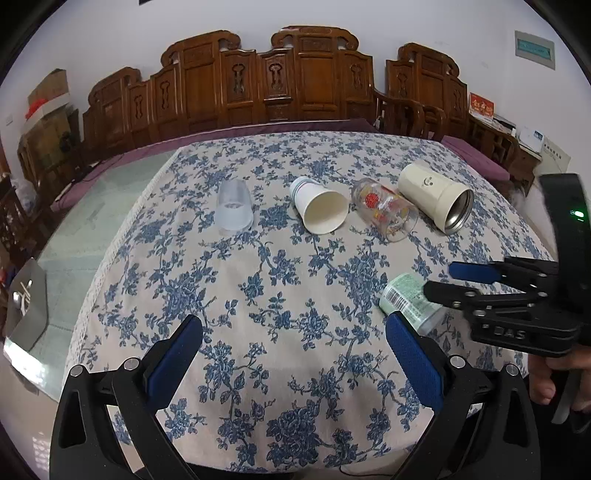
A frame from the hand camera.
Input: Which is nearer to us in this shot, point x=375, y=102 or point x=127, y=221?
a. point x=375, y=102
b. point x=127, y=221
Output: b. point x=127, y=221
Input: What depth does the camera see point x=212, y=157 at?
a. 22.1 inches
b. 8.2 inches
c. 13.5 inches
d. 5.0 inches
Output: a. 22.1 inches
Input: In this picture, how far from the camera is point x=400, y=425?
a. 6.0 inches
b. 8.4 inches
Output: a. 6.0 inches
